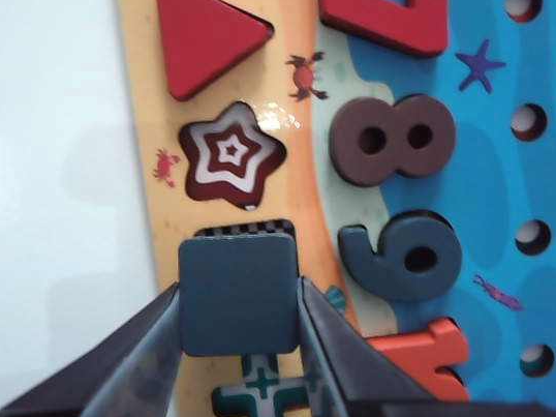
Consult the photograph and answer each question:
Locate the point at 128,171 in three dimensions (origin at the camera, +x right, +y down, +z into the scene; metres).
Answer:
(-0.048, -0.012, 0.151)

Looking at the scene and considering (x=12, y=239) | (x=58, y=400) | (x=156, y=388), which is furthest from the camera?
(x=12, y=239)

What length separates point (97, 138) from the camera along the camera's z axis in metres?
0.15

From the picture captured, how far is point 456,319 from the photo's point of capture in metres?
0.16

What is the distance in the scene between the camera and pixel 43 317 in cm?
14.9

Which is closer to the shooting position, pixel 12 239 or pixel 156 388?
pixel 156 388

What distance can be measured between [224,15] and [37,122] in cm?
6.5

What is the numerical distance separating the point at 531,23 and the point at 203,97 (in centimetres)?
10.7

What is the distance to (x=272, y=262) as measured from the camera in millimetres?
125

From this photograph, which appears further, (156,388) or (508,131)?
(508,131)

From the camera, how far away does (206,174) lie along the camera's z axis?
15.2 cm

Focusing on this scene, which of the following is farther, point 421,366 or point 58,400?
point 421,366

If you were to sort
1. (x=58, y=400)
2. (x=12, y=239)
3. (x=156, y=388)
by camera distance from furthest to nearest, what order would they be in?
(x=12, y=239), (x=156, y=388), (x=58, y=400)

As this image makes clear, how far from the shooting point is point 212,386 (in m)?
0.16

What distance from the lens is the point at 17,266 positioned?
14.5 cm

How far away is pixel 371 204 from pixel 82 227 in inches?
3.69

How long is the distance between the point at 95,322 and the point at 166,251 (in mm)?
33

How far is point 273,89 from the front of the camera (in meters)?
0.15

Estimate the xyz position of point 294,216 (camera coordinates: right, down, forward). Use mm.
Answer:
(5, 3, 155)

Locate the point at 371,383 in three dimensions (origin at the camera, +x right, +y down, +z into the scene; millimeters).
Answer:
(15, 28, 76)

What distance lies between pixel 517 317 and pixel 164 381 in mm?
123

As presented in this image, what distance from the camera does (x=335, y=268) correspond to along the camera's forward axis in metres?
0.16

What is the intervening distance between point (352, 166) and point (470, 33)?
56mm
